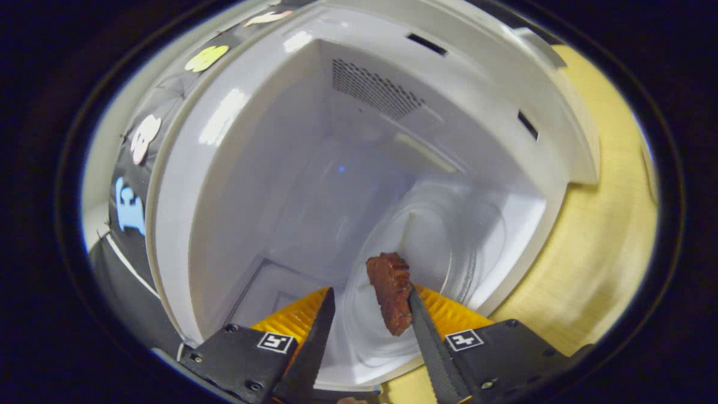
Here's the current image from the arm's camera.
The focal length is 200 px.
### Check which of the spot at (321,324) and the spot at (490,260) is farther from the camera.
The spot at (490,260)

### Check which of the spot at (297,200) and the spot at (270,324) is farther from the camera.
The spot at (297,200)

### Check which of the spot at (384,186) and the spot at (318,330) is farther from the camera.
The spot at (384,186)

